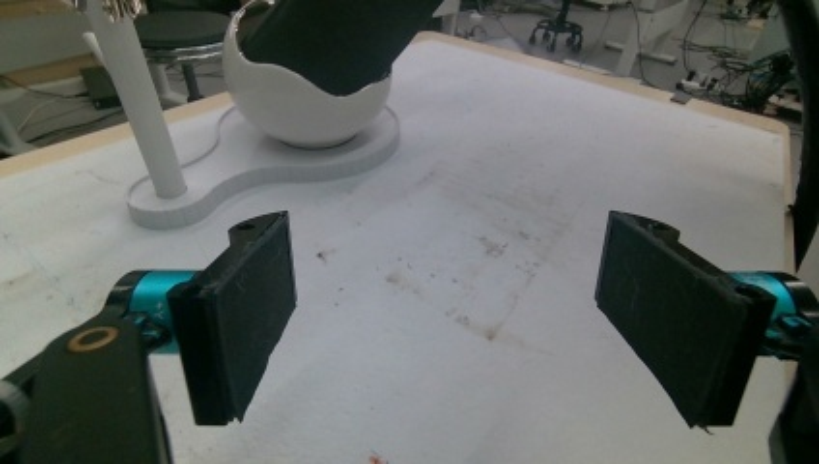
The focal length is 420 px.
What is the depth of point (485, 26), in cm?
335.5
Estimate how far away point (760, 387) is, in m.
0.222
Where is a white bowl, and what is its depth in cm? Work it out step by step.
Location: (313, 120)
Edges: (225, 43), (362, 126)
Span in the image = √((362 − 225)² + (126 − 43)²) = 160 px
Real span ≈ 11.8 cm
Distance = focal length × real span ÷ span in the image = 420 × 11.8 ÷ 160 = 31.0 cm
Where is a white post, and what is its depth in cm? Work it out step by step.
Location: (118, 41)
Edges: (122, 102), (153, 90)
Span in the image = √((153 − 122)² + (102 − 90)²) = 33 px
Real span ≈ 1.9 cm
Distance = focal length × real span ÷ span in the image = 420 × 1.9 ÷ 33 = 24.2 cm
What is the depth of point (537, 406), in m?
0.205
